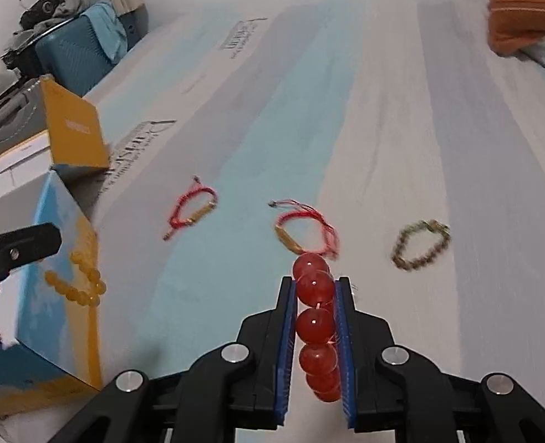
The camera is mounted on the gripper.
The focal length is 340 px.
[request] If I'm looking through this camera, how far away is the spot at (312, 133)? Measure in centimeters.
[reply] ~50.2 centimeters.
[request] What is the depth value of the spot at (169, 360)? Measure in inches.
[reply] ~11.4 inches.
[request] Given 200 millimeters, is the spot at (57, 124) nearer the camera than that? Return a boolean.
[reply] False
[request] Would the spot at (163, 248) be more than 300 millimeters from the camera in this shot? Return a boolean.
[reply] True
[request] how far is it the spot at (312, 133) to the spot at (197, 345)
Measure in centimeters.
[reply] ~34.8 centimeters.
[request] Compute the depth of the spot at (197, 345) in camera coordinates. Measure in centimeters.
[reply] ~29.5 centimeters.
